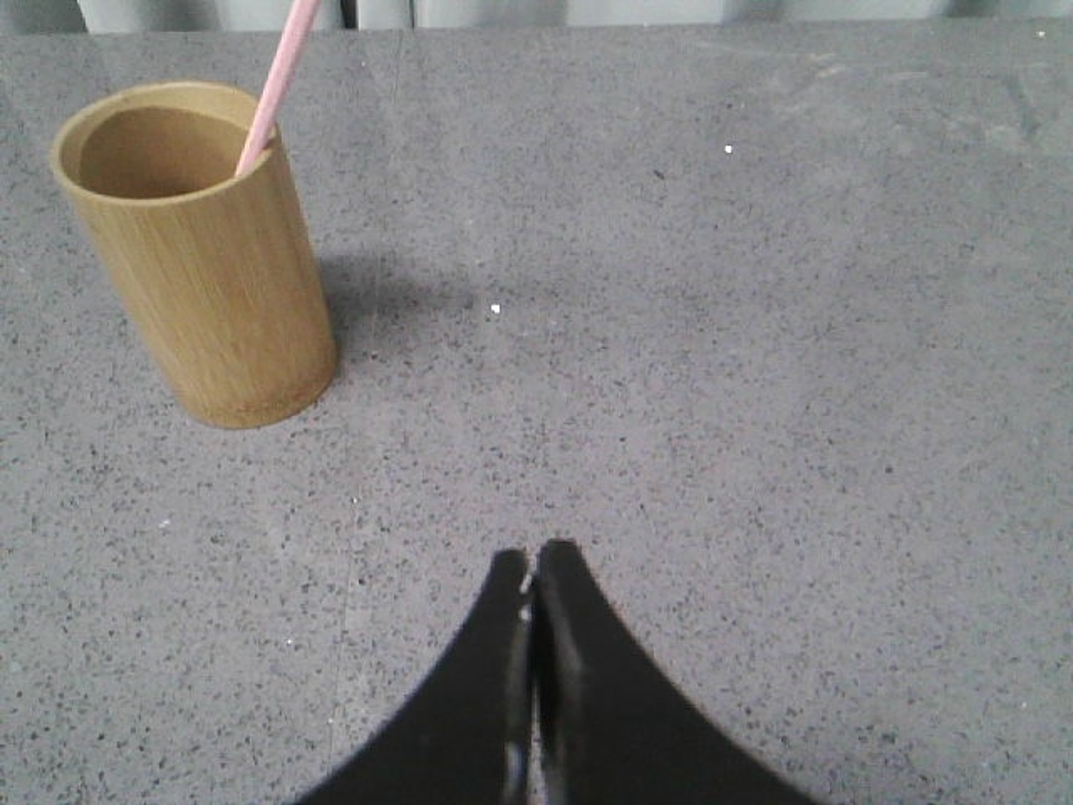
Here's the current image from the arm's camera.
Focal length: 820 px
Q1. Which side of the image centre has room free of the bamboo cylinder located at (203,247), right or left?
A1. Right.

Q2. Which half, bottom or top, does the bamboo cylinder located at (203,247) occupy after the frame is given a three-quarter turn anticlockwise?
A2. Top.

